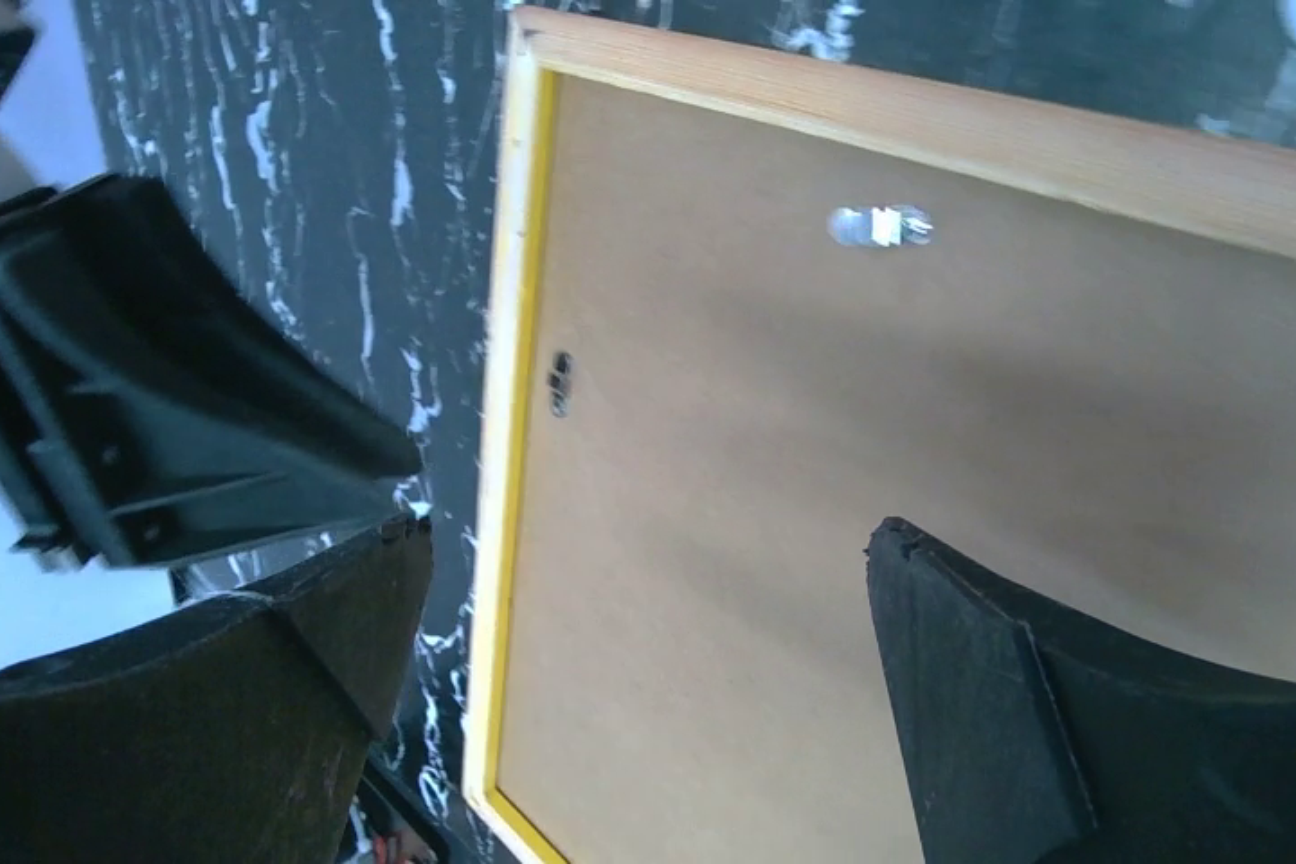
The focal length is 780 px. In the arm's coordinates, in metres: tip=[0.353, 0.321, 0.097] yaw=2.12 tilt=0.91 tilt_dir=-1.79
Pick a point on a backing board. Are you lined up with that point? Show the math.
Backing board: at (927, 452)
Spot straight below the gripper: (830, 452)
Offset right in the image ≈ 0.025 m
Offset up in the image ≈ 0.005 m
Image right, in the arm's axes = (cos(yaw), sin(yaw)) = (cos(2.12), sin(2.12)) = (-0.522, 0.853)
Image up, in the arm's axes = (-sin(yaw), cos(yaw)) = (-0.853, -0.522)
Move = offset right × image right + offset up × image up = 0.025 × (-0.522, 0.853) + 0.005 × (-0.853, -0.522) = (-0.017, 0.019) m
Target = tip + move = (0.353, 0.321) + (-0.017, 0.019) = (0.336, 0.340) m
Distance to move = √((-0.017)² + 0.019²) = 0.025 m
Lined up (within 0.02 m)? 0.025 ≥ 0.02, so no
